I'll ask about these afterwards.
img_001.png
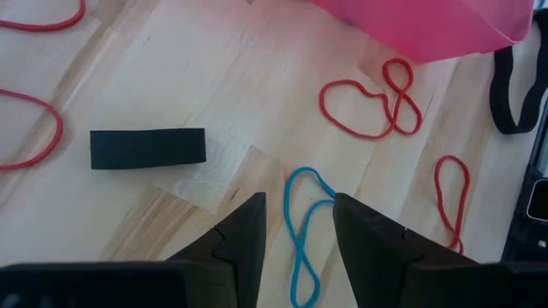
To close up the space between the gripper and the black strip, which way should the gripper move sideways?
Left
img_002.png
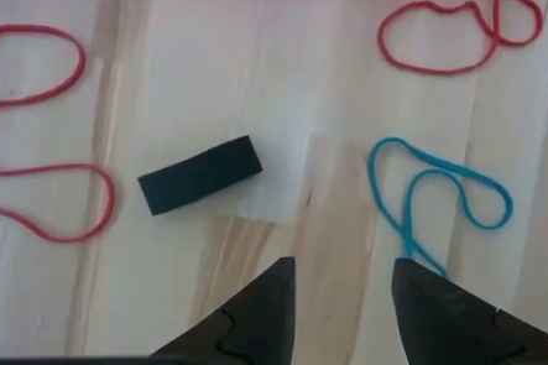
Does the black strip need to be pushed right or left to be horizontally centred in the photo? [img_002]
Right
